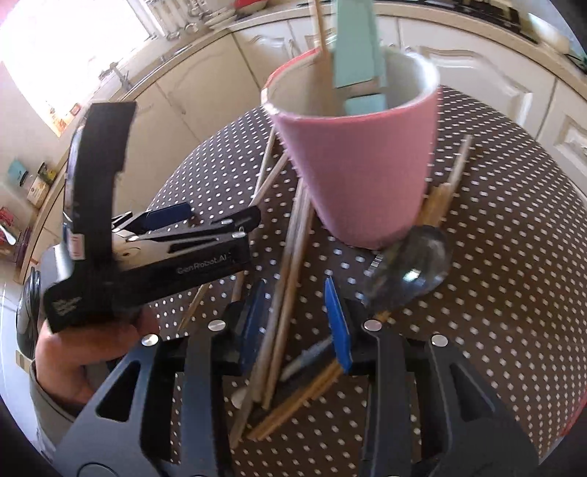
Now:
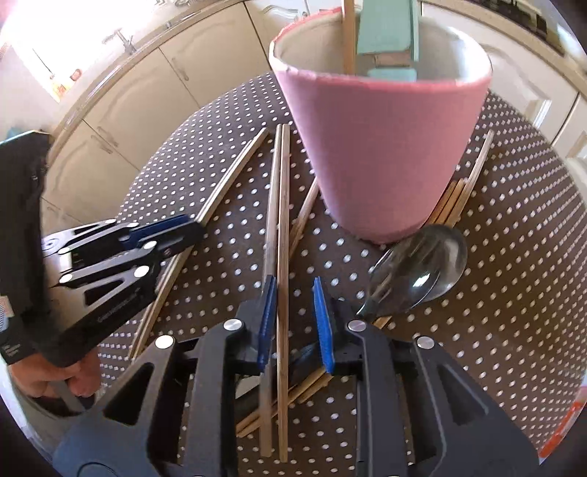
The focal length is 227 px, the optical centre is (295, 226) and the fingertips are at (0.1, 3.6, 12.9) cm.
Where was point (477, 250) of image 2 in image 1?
[465, 244]
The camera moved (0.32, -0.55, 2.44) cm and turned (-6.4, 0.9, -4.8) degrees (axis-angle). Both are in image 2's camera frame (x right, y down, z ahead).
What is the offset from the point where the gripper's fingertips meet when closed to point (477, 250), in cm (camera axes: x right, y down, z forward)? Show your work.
Same point in image 1: (465, 244)
Lens distortion: too large to triangulate
Depth by eye ≈ 11.2 cm
Right of the camera ≈ 11.9 cm
Down from the camera ≈ 1.6 cm
Offset = (right, down, depth) − fingertips = (11.9, 1.6, 11.2) − (0.1, 3.6, 12.9) = (11.8, -2.0, -1.7) cm
Would closing now pinch that exact spot? no
